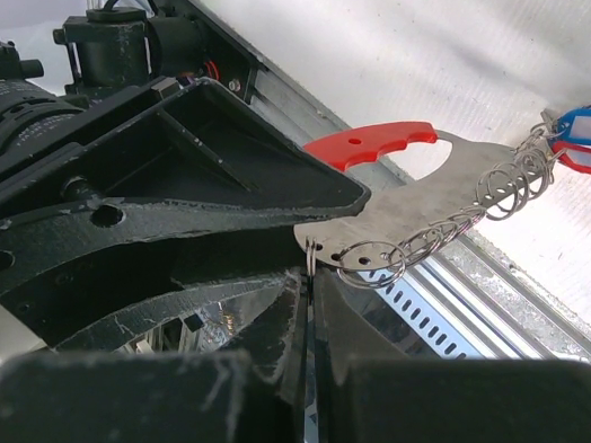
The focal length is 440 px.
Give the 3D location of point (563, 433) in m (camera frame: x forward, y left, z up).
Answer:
(0.030, -0.019, -0.015)

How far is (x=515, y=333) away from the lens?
12.92 inches

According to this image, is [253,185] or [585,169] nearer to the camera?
[253,185]

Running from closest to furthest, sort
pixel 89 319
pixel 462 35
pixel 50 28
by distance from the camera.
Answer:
pixel 89 319
pixel 462 35
pixel 50 28

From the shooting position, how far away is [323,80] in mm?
386

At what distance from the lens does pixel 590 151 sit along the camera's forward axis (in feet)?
0.796

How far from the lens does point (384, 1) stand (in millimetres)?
317

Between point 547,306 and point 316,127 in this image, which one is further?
point 316,127

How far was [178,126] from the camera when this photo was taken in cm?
15.5

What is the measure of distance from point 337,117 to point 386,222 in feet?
0.788

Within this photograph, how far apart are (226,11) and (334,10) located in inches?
5.94

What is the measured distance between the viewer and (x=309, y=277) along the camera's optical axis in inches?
4.98

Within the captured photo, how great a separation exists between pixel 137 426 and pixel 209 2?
510mm

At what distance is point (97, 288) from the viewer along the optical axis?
0.556 feet

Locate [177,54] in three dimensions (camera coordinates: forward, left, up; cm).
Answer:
(46.5, 12.4, 17.6)

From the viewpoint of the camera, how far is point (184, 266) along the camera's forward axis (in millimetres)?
170

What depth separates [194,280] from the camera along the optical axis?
16.5cm

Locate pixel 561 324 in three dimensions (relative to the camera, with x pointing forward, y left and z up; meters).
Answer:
(0.299, -0.187, -0.072)

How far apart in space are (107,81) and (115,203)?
1.097ft

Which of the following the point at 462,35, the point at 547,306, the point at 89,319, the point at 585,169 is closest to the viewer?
the point at 89,319

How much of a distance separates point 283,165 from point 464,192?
8.9 cm

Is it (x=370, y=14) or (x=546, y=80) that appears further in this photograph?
(x=370, y=14)

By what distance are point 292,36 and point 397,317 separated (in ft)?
0.916
